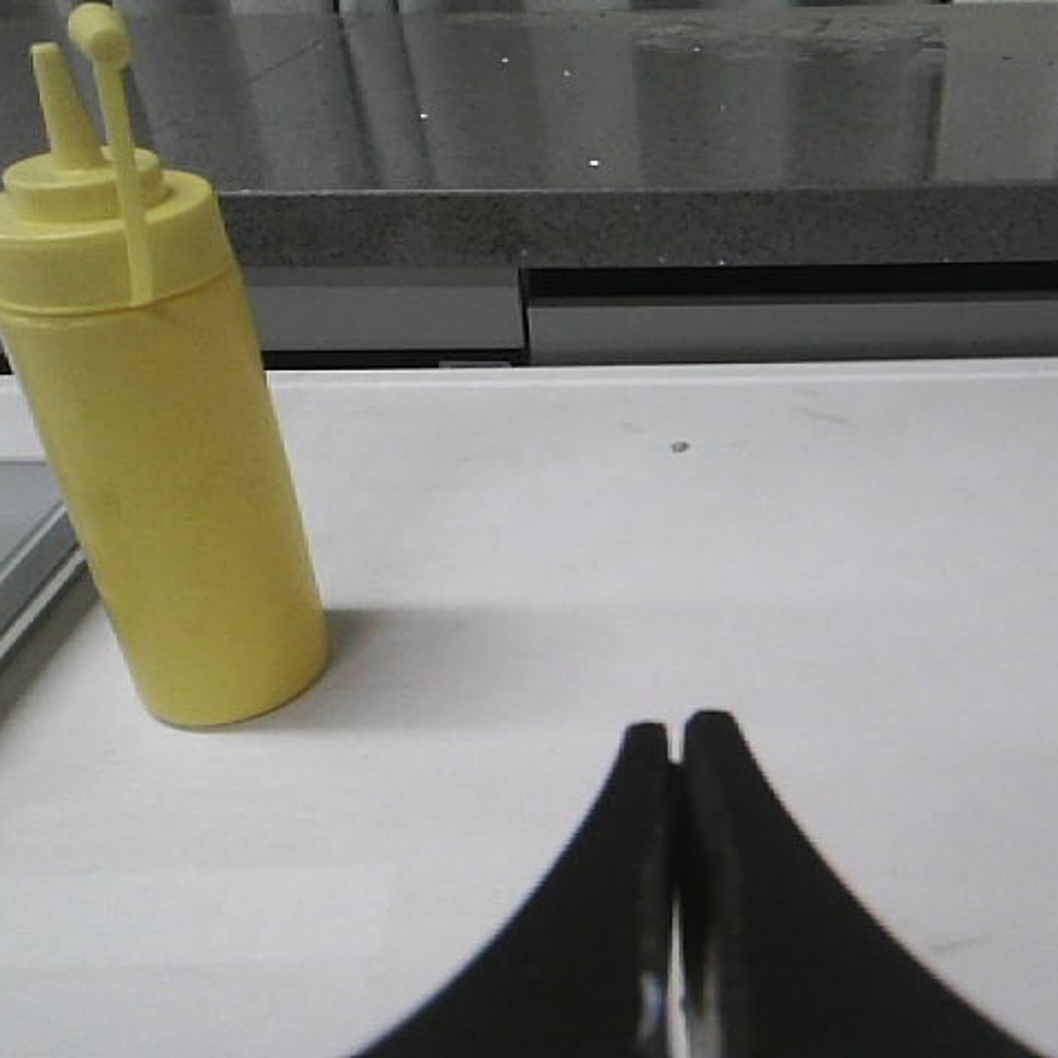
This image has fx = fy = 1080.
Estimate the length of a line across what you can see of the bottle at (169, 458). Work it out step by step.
Real size ≈ 19.7 cm
Edges: (36, 45), (252, 714)
Size in pixels = √((252 − 36)² + (714 − 45)²) = 703 px
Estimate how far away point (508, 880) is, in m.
0.30
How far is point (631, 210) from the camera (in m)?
0.53
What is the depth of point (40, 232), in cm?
26.5
